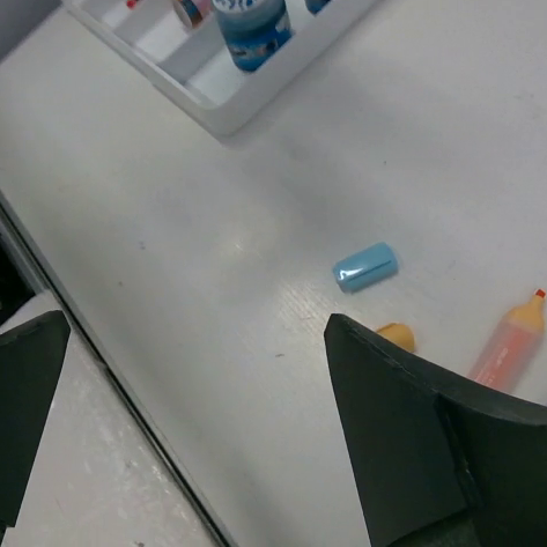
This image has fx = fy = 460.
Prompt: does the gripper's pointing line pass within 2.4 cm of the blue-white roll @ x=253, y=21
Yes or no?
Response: No

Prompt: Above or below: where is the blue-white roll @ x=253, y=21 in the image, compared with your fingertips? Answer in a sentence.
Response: The blue-white roll @ x=253, y=21 appears above the fingertips in the image.

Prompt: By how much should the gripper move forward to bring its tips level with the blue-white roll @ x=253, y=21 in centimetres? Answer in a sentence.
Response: Depth-wise, along the approach, the blue-white roll @ x=253, y=21 lies in front of the fingers by 33.7 cm.

